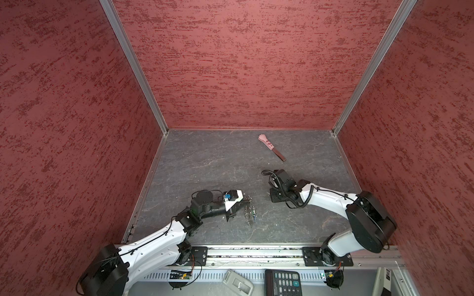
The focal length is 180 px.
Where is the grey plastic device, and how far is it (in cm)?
(240, 285), 68.2 cm
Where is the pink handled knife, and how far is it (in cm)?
(262, 137), 115.3 cm
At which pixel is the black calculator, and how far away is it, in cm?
(277, 282), 67.6 cm
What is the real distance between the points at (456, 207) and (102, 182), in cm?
124.8
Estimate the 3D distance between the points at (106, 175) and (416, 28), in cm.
137.4
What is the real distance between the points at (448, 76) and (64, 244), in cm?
135.9
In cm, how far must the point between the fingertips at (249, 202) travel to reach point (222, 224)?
21.9
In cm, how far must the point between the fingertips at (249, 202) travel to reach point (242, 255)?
24.5
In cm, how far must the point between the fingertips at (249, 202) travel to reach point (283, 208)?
25.7
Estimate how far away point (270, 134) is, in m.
1.219
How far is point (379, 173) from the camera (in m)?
0.885
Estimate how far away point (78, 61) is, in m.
0.611
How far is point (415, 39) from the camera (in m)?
0.705
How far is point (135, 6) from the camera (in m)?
0.738
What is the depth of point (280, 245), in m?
0.791
